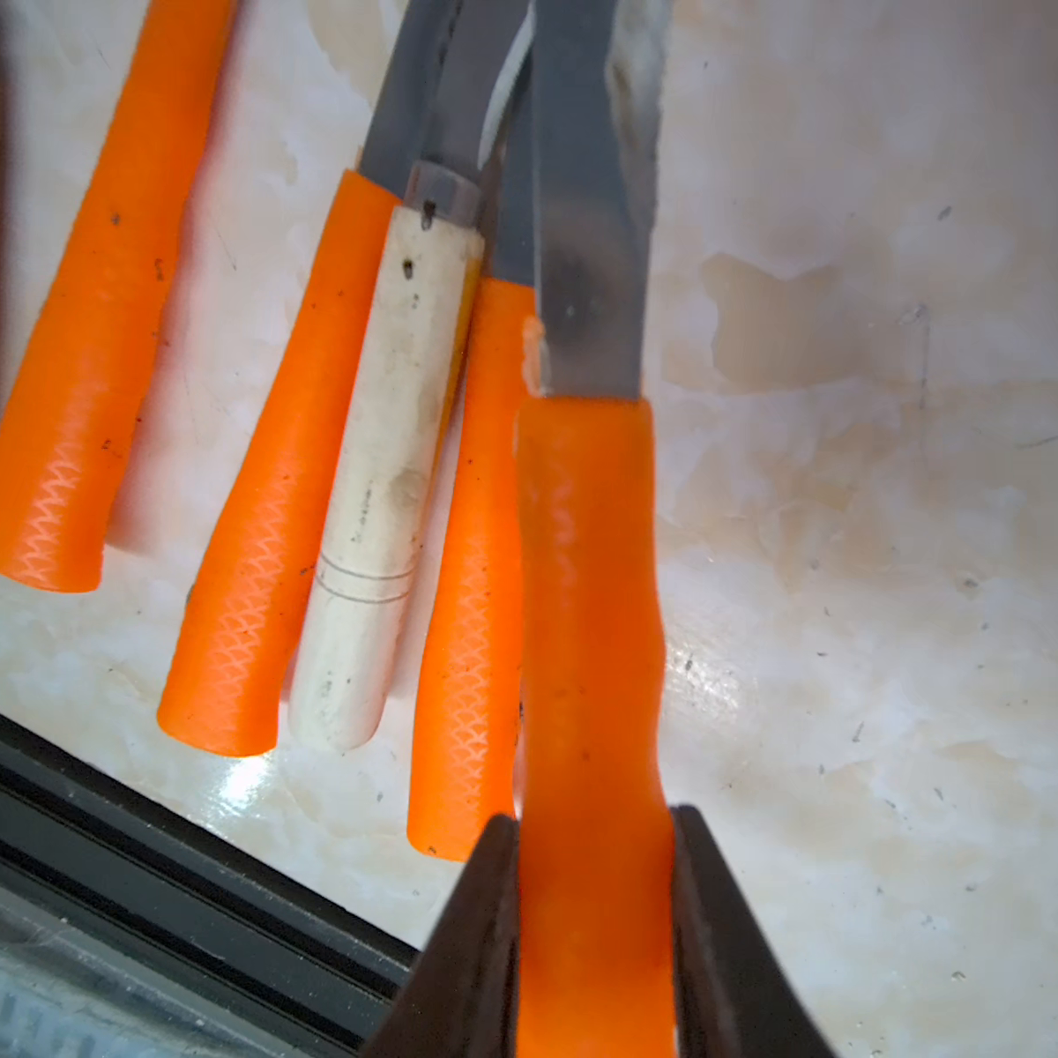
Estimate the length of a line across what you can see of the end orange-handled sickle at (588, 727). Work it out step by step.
Actual size ≈ 1.7 cm
Edge pixels: (524, 727), (657, 727)
Apparent size = 657 - 524 = 133 px
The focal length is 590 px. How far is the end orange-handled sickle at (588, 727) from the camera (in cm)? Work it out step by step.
Distance from the camera = focal length * actual size / apparent size = 590 * 1.7 / 133 = 7.5 cm
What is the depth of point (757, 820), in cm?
17.5
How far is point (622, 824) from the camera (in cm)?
7.5
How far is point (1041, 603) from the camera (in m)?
0.15
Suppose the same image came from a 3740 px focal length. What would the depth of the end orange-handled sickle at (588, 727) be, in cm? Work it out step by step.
Distance from the camera = focal length * actual size / apparent size = 3740 * 1.7 / 133 = 47.8 cm
